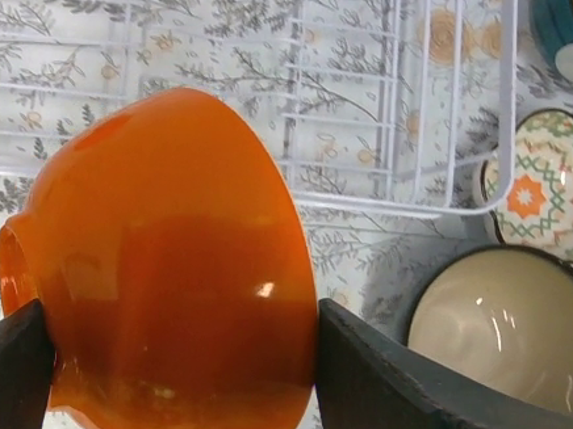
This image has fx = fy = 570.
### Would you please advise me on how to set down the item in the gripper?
Please lower it slowly onto a clear, flat spot and open the gripper only once it is resting steadily.

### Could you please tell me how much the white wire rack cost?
I'm afraid the rack's price can't be told from the photo.

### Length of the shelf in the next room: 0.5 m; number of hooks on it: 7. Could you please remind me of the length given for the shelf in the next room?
0.5 m

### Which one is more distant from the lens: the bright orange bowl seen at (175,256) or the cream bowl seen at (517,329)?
The cream bowl.

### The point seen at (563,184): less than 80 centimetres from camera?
Yes.

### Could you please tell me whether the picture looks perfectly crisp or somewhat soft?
The picture looks somewhat soft, with fine details slightly blurred.

